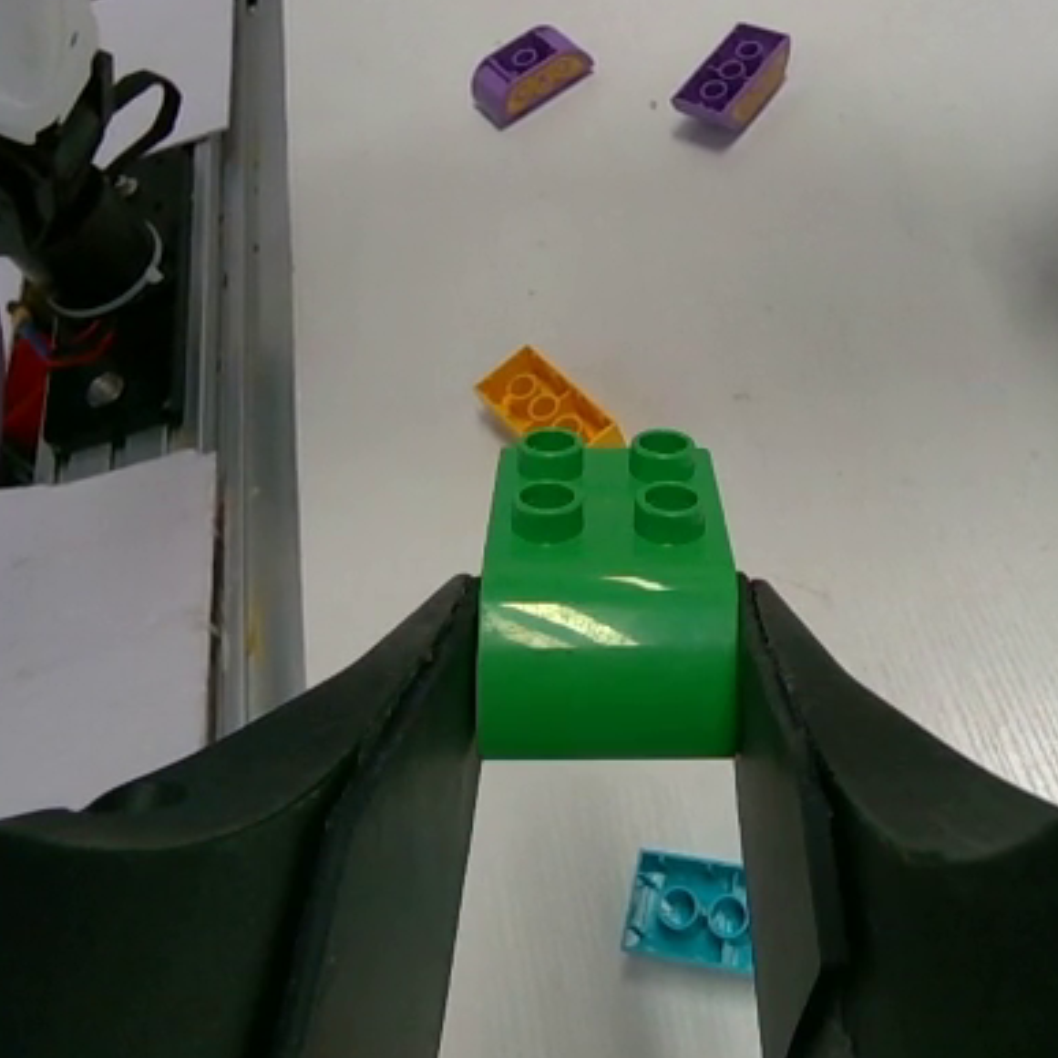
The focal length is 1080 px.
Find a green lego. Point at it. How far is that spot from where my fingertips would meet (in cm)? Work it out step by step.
Where the fingertips would meet: pixel (614, 605), depth: about 14.9 cm
Green lego: pixel (608, 641), depth: about 12.9 cm
Forward = object depth - fingertip depth = 12.9 - 14.9 = -2.0 cm
Right of the fingertips: about 0.0 cm
Down from the fingertips: about 0.2 cm
Distance = sqrt(forward^2 + right^2 + down^2) = sqrt((-2.0)^2 + 0.0^2 + 0.2^2) = 2.0 cm
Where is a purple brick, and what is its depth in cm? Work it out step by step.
Location: (539, 61)
Edges: (476, 103), (574, 43)
Size in the image = sqrt((574 - 476)^2 + (103 - 43)^2) = 115 px
Real size: about 6.2 cm
Distance = focal length * real size / size in the image = 1080 * 6.2 / 115 = 58.2 cm
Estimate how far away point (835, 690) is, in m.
0.104
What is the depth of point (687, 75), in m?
0.578
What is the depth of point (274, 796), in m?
0.076
